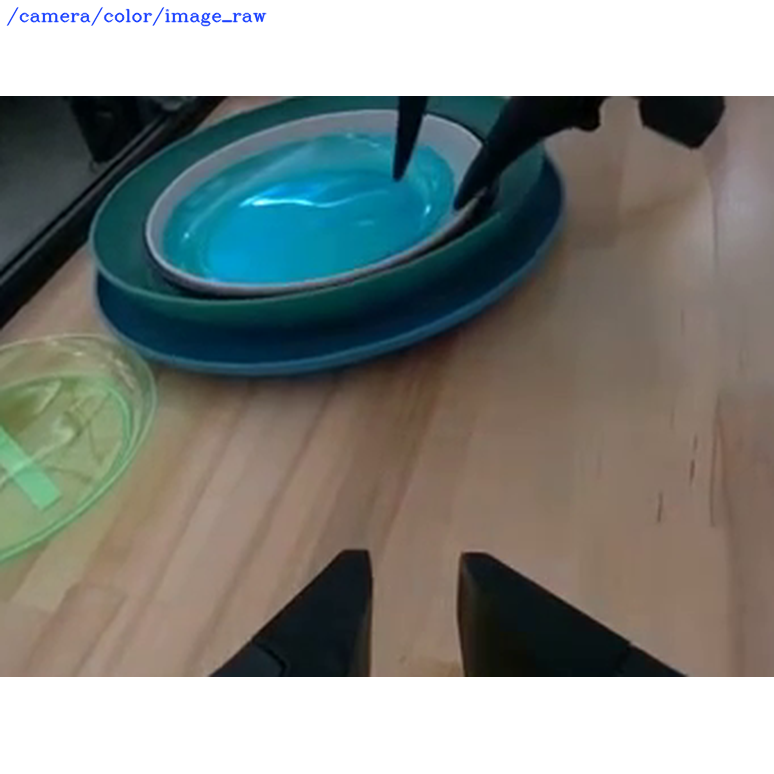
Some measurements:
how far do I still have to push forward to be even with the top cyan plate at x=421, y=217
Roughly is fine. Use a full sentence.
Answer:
To be level with the top cyan plate at x=421, y=217, the gripper must still advance 30 cm.
